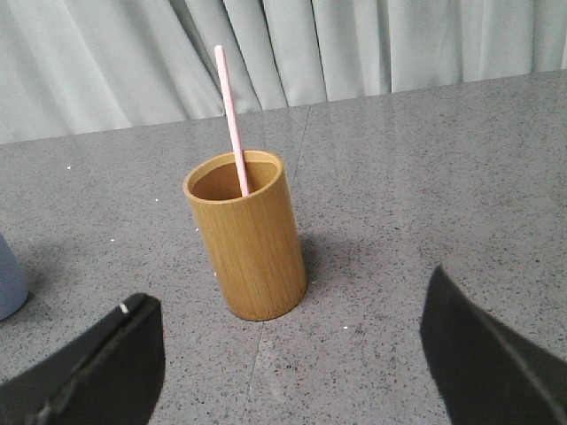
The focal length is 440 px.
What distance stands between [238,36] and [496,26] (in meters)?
0.399

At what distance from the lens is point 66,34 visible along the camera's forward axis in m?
0.770

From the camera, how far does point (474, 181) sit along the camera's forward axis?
1.626ft

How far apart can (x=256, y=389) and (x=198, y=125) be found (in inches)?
21.84

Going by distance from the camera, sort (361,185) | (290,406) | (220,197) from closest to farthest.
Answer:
(290,406)
(220,197)
(361,185)

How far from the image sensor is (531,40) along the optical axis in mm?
669

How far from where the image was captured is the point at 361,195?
51.5cm

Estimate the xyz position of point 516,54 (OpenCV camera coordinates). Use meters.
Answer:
(0.366, -0.230, 0.683)

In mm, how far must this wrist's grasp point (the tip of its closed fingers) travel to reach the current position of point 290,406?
233

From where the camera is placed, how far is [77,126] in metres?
0.873

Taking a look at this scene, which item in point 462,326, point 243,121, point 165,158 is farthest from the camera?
point 243,121

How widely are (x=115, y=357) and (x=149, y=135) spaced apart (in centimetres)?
75.5

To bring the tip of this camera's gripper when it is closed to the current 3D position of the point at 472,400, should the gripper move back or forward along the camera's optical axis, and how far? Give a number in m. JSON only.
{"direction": "back", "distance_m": 0.028}

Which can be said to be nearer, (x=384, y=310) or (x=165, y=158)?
(x=384, y=310)

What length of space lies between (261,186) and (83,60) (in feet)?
1.912

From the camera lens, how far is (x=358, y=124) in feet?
2.194

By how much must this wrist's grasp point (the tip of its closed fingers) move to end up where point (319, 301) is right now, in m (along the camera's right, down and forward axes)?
(0.032, 0.058, 0.278)

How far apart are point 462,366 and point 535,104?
635mm

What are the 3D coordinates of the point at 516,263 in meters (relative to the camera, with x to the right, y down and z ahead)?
(0.208, 0.054, 0.387)

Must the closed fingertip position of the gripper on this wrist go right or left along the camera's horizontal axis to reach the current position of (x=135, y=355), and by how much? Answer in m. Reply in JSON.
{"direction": "left", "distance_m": 0.035}

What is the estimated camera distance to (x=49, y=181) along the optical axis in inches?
28.22

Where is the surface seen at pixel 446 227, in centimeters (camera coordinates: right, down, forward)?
(16.8, 2.5, 44.2)

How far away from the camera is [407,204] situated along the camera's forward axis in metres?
0.485

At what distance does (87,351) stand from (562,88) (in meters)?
0.734

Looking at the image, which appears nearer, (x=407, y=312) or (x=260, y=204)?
(x=260, y=204)

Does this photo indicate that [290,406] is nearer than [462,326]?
No

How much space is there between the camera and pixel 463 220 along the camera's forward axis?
446mm
